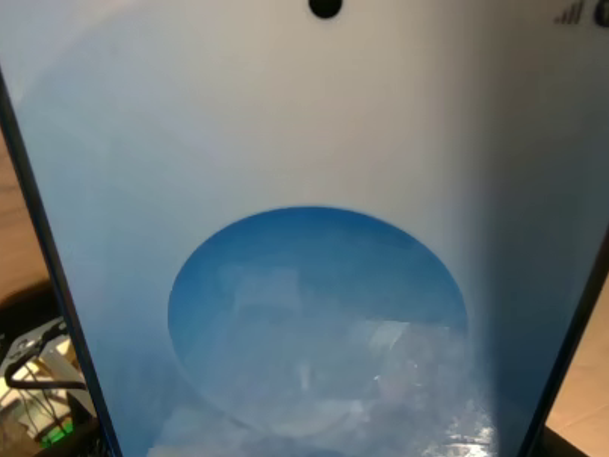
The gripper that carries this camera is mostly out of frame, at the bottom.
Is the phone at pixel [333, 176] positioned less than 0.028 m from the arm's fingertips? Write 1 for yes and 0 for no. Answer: 0
